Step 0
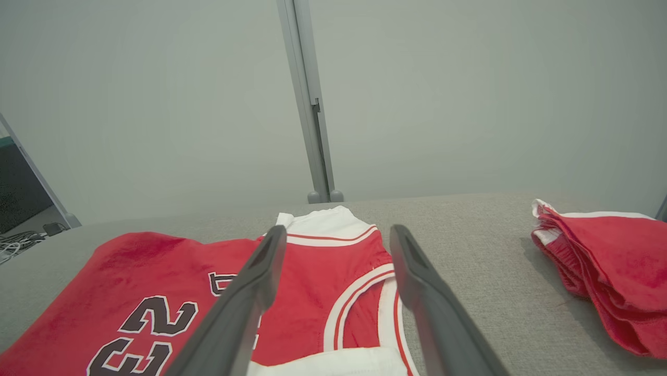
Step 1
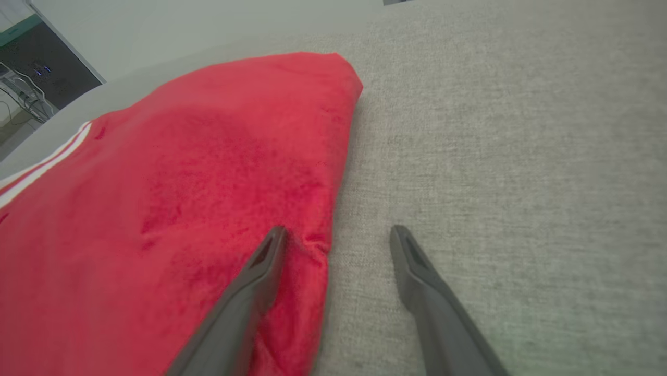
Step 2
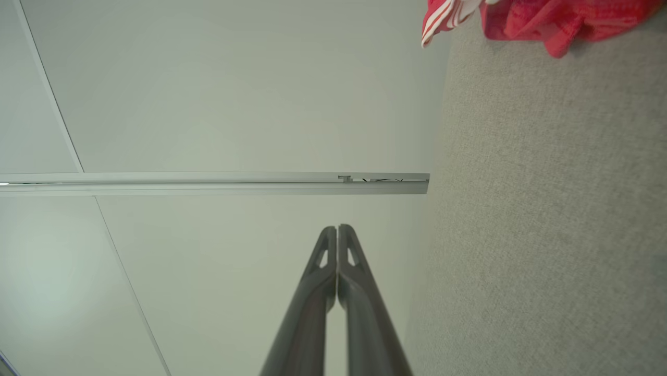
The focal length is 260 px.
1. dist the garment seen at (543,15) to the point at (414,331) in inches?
17.9 inches
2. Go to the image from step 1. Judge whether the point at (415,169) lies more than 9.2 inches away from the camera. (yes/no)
No
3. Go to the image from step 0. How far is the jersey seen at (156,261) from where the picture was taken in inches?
12.7 inches
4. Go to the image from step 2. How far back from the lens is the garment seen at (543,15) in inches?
5.1 inches
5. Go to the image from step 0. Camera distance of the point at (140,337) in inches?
9.6 inches
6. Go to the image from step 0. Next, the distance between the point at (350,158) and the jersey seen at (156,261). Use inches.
21.5 inches
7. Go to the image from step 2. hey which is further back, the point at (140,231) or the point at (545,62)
The point at (140,231)
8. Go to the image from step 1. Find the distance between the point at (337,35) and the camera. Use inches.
8.5 inches
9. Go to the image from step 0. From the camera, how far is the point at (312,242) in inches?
12.7 inches
